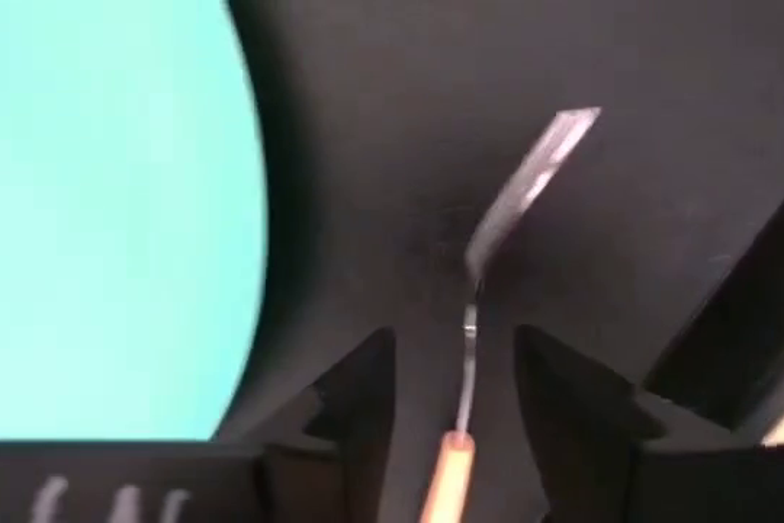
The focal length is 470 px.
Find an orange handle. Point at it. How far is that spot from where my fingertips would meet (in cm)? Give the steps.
Where the fingertips would meet: pixel (452, 343), depth ≈ 10.9 cm
Orange handle: pixel (449, 488), depth ≈ 14.9 cm
Ahead = object depth - fingertip depth = 14.9 - 10.9 = 4.0 cm
Right of the fingertips ≈ 0.3 cm
Down from the fingertips ≈ 5.3 cm
Distance = sqrt(ahead^2 + right^2 + down^2) = sqrt(4.0^2 + 0.3^2 + 5.3^2) = 6.6 cm
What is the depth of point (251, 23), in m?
0.127
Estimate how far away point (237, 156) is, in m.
0.122
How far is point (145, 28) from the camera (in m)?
0.121
